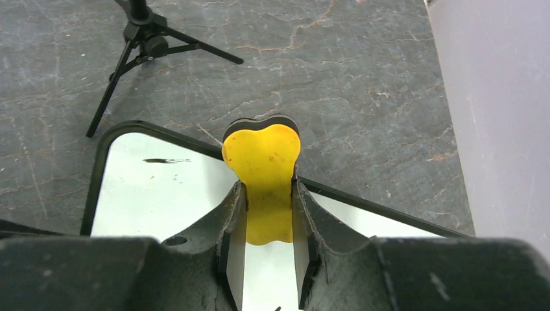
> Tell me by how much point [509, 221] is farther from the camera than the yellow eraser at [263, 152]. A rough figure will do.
Roughly 27 centimeters
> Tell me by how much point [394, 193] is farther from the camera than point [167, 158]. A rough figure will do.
Roughly 23 centimeters
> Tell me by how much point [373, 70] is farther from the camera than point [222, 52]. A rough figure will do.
Roughly 10 centimeters
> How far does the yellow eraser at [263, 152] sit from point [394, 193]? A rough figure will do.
Roughly 31 centimeters
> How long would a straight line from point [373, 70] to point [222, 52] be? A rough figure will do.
Roughly 23 centimeters
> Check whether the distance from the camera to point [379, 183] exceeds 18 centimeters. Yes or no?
Yes
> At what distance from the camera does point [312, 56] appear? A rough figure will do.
Roughly 39 centimeters
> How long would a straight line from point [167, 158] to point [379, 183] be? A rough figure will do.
Roughly 30 centimeters
